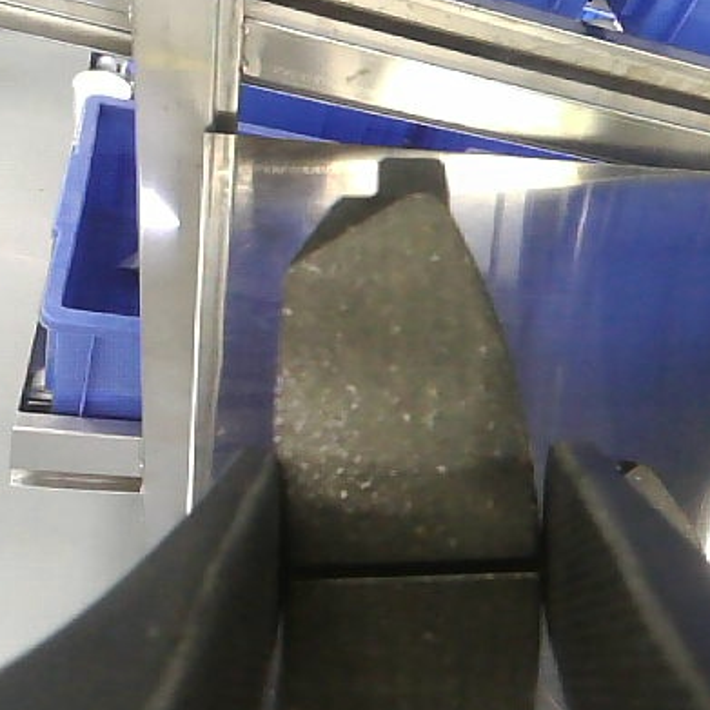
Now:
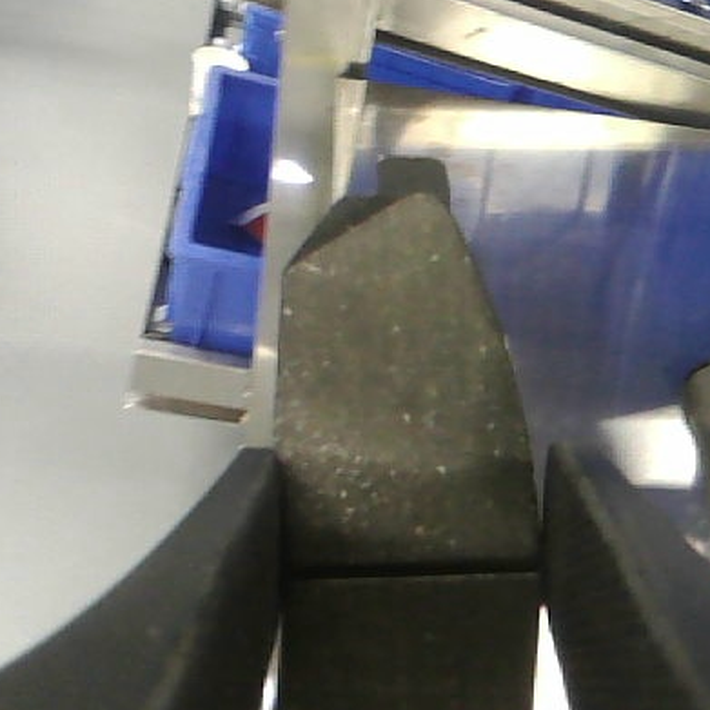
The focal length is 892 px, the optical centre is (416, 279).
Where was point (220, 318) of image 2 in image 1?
[103, 385]
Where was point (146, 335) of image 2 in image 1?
[24, 406]
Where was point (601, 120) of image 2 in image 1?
[508, 160]
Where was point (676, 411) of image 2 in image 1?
hidden
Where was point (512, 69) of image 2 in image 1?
[402, 112]
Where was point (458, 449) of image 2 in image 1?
moved
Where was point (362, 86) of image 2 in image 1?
[232, 142]
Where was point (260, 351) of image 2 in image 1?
[149, 426]
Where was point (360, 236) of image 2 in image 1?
moved
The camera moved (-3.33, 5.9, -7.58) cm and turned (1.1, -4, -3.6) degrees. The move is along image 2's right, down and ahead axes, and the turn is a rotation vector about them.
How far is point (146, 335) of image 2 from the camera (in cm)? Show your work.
In image 1: (24, 406)
Lens distortion: small
With the camera's turn undone = (24, 406) rotated by (-1.1, 4, 3.6) degrees = (88, 397)
Shift in y = 397 - 335 = 62 px
Pixels from centre = 397 - 279 = 118 px
Depth = (focal length * move down - pixels from centre * move ahead) / shift = (892 * 5.9 - 118 * (-7.58)) / 62 = (5262.8 - (-894.44)) / 62 = 6157.24 / 62 = 99.3 cm
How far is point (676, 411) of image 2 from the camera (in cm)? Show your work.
In image 1: hidden, so can't triangulate
Depth by eye ~ 48.2 cm
